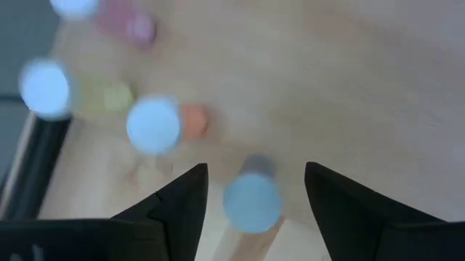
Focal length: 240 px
1. Turned a quarter turn counterclockwise, would the small bottle at pixel (x=251, y=200) sit above the pinkish bottle at pixel (x=121, y=19) in the picture?
yes
2. If this photo were turned upside down, which would then appear lower in it: the small bottle at pixel (x=251, y=200) or the pinkish bottle at pixel (x=121, y=19)?
the pinkish bottle
3. Tap the small bottle at pixel (x=251, y=200) on its side nearest the pinkish bottle at pixel (x=121, y=19). Does it scoot right or left as the camera sees it?
right
